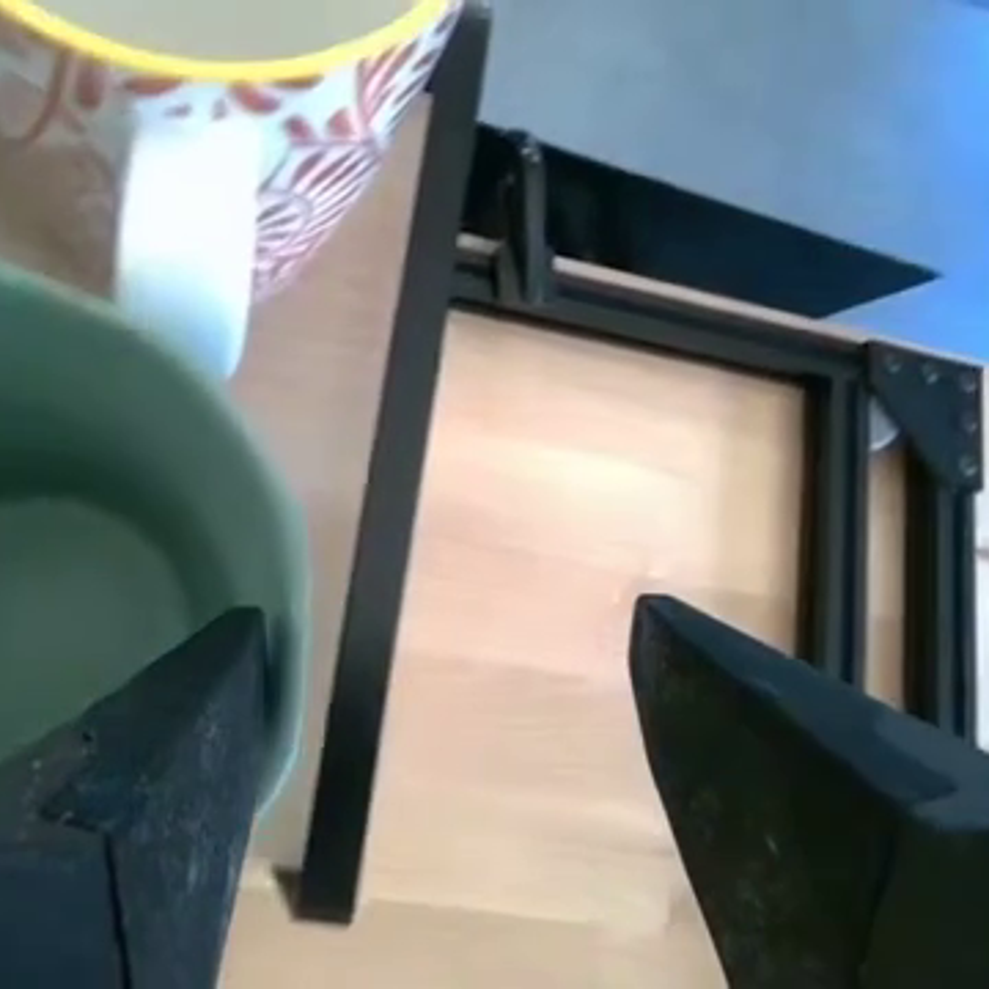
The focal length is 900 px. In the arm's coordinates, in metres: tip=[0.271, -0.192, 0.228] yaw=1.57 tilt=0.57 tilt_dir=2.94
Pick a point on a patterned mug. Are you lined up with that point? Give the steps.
Patterned mug: at (193, 114)
Where the gripper would land: (380, 660)
Offset right in the image: about -0.034 m
Offset up in the image: about 0.067 m
Image right, in the arm's axes = (cos(yaw), sin(yaw)) = (cos(1.57), sin(1.57)) = (0.001, 1.000)
Image up, in the arm's axes = (-sin(yaw), cos(yaw)) = (-1.000, 0.001)
Move = offset right * image right + offset up * image up = -0.034 * (0.001, 1.000) + 0.067 * (-1.000, 0.001) = (-0.067, -0.034) m
Target = tip + move = (0.271, -0.192) + (-0.067, -0.034) = (0.204, -0.226) m
Length of the move = sqrt((-0.067)^2 + (-0.034)^2) = 0.075 m
Lined up (within 0.02 m)? 0.075 >= 0.02, so no
